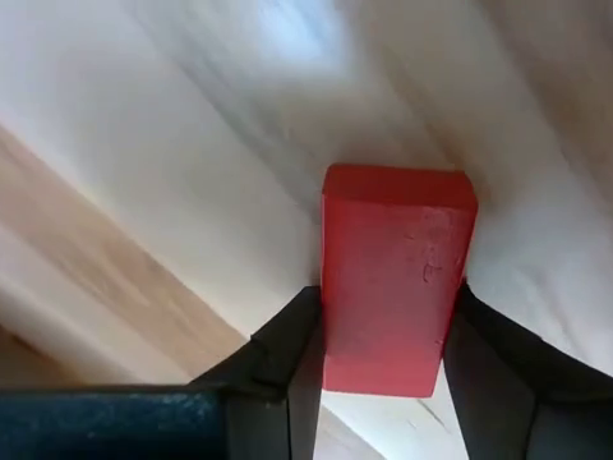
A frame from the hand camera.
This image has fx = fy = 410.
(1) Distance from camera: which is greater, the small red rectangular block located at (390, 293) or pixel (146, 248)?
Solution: Pixel (146, 248).
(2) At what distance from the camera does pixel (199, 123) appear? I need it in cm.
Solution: Around 8.5 centimetres.
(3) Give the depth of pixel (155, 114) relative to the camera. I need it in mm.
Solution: Around 86 millimetres.
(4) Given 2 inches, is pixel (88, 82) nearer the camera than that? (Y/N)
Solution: N.
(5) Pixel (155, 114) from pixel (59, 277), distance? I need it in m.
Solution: Around 0.061 metres.
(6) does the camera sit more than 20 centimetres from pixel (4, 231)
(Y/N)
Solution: N.
